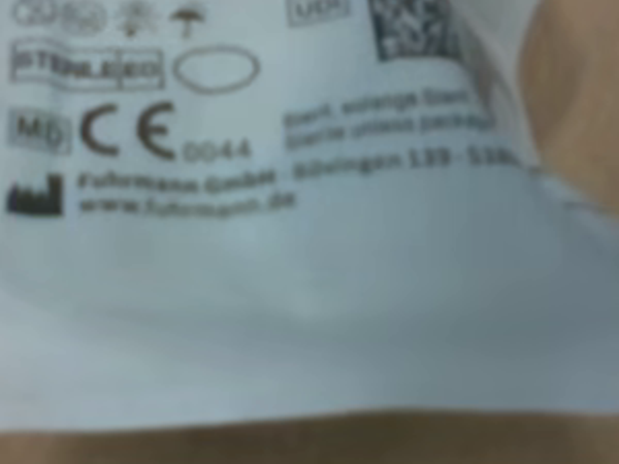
depth of the spot at (498, 394)
Give it in cm. Digits only.
9.6

what is distance of the small white packet at (256, 135) to the camera
Give it in cm. Digits only.
10.2

